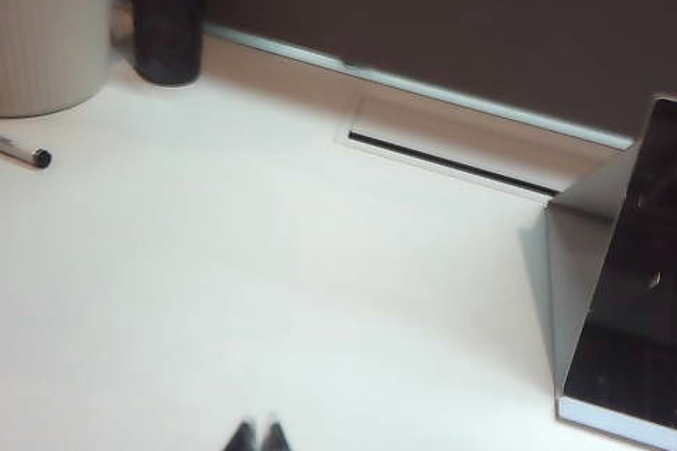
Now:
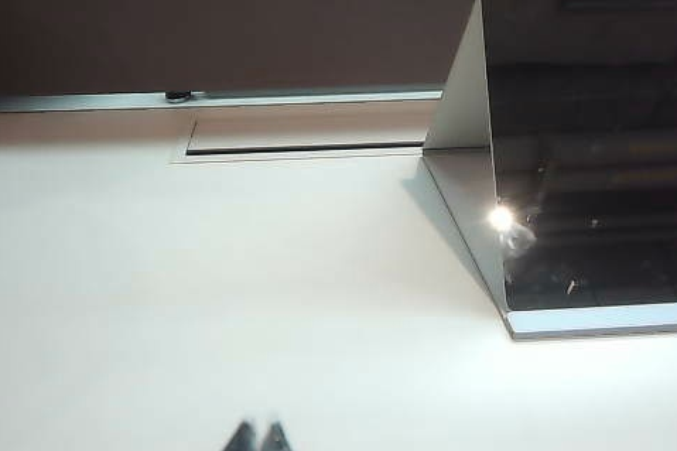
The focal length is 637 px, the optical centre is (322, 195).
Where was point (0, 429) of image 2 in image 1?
[184, 353]
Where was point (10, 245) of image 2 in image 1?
[203, 188]
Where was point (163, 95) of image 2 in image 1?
[340, 58]
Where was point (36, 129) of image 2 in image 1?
[233, 65]
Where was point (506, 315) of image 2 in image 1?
[559, 398]
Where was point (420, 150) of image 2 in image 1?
[547, 200]
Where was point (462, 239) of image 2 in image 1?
[551, 310]
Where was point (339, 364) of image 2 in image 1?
[419, 390]
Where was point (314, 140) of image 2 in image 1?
[458, 155]
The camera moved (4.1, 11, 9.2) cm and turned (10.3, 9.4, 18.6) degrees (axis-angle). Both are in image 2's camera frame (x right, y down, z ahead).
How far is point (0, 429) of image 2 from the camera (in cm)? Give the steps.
In image 1: (184, 353)
Lens distortion: small
Corrected for the turn = (184, 353) rotated by (-10.3, -9.4, -18.6) degrees = (143, 550)
Shift in x = 143 - 0 = 143 px
Pixels from centre = 143 - 322 = -179 px
Depth = (focal length * move right - pixels from centre * move ahead) / shift = (637 * 4.1 - (-179) * 9.2) / 143 = (2611.7 - (-1646.8)) / 143 = 4258.5 / 143 = 29.8 cm
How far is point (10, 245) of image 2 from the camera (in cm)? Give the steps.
In image 1: (203, 188)
Lens distortion: small
Corrected for the turn = (203, 188) rotated by (-10.3, -9.4, -18.6) degrees = (112, 363)
Shift in y = 363 - 245 = 118 px
Pixels from centre = 363 - 195 = 168 px
Depth = (focal length * move down - pixels from centre * move ahead) / shift = (637 * 11 - 168 * 9.2) / 118 = (7007 - 1545.6) / 118 = 5461.4 / 118 = 46.3 cm
